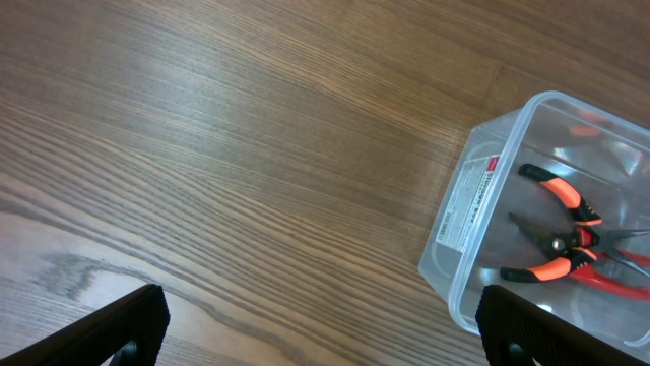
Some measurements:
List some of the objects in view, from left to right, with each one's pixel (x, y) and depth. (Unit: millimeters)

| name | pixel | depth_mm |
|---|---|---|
| orange and black pliers | [572, 253] | 320 |
| clear plastic bin | [604, 156] | 343 |

